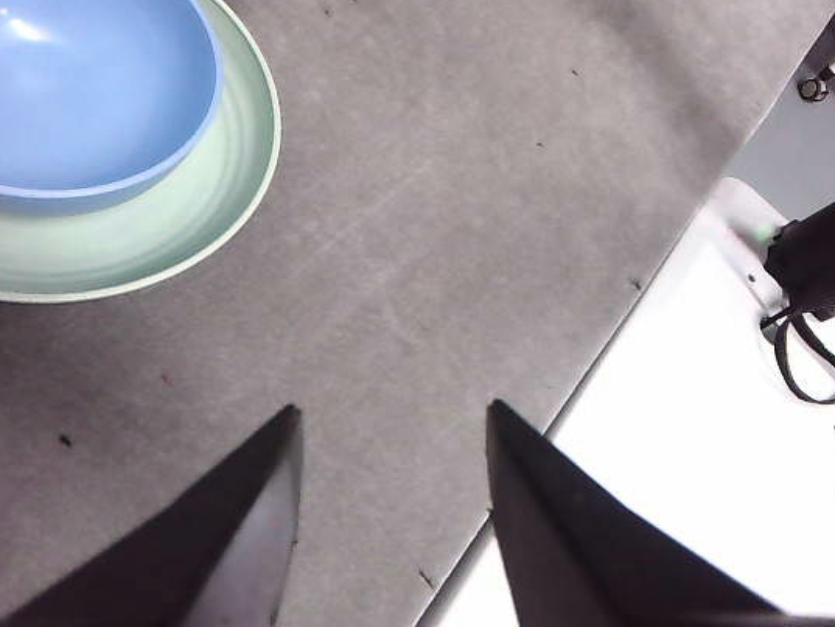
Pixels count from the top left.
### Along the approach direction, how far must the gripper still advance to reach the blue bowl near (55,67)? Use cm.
22.6

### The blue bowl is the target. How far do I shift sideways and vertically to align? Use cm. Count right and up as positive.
-15.6, +3.8

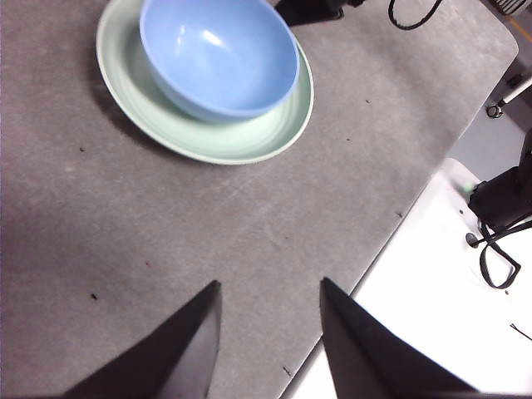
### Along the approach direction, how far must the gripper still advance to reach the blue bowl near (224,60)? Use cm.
32.6

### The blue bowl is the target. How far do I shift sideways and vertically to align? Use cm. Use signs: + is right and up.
-5.2, +6.9

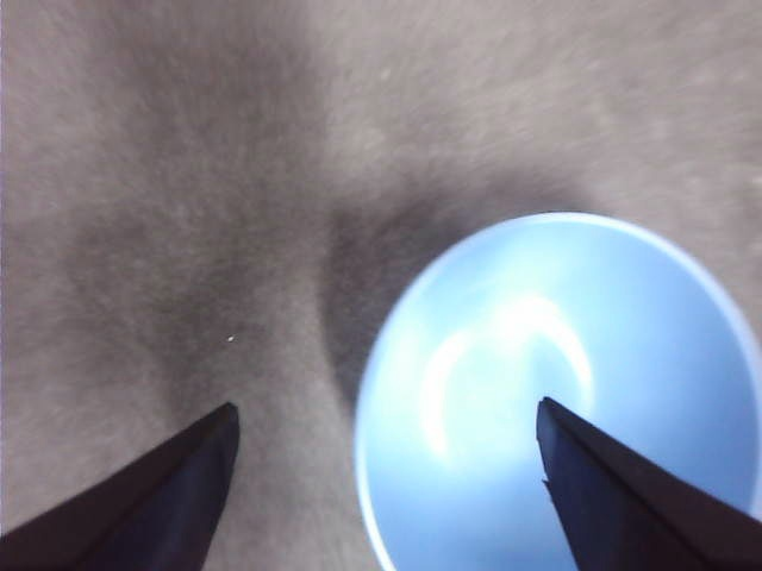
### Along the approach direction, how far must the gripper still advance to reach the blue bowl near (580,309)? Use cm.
8.2

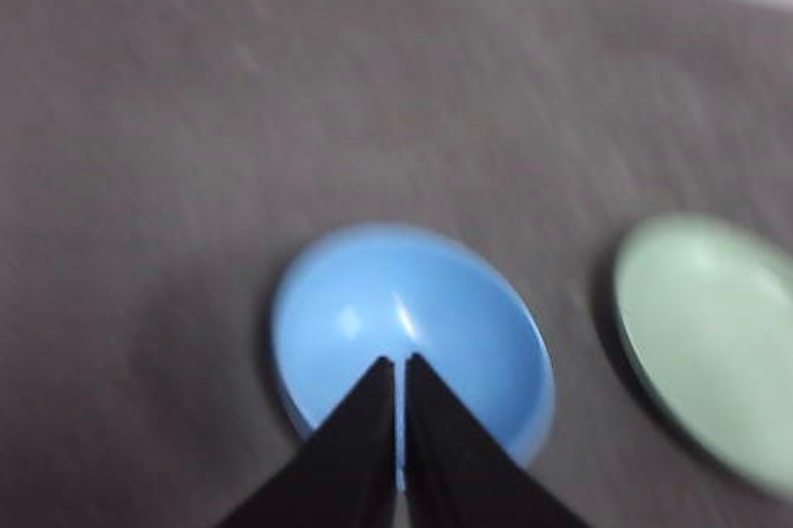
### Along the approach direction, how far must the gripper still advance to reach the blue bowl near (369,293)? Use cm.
24.3

